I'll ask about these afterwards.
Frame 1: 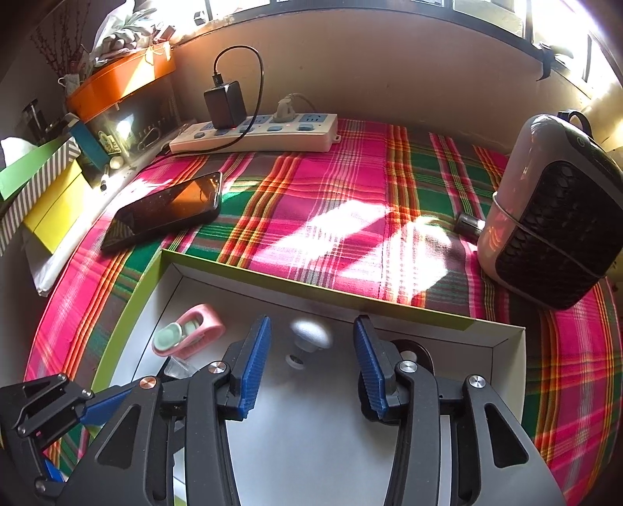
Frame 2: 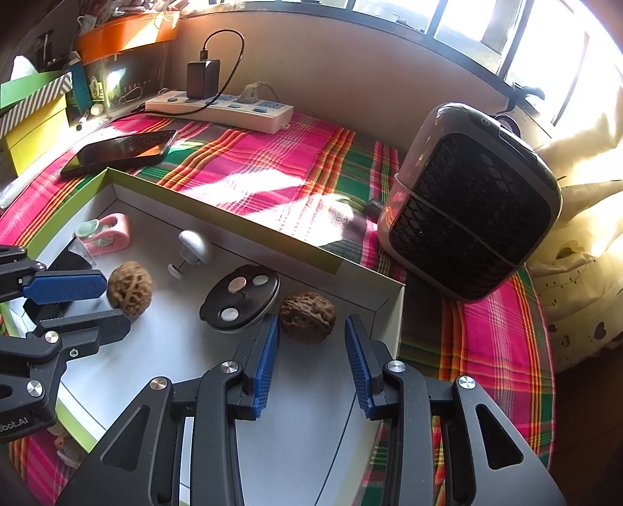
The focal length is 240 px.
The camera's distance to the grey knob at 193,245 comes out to 0.123 metres.
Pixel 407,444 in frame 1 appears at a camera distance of 0.045 metres.
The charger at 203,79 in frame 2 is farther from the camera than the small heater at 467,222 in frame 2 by 0.126 metres.
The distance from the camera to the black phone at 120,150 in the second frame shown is 0.191 metres.
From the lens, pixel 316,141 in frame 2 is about 0.299 metres away.
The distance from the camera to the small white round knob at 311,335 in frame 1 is 0.116 metres.
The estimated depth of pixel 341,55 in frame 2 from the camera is 0.288 metres.
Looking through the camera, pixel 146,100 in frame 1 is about 0.311 metres away.
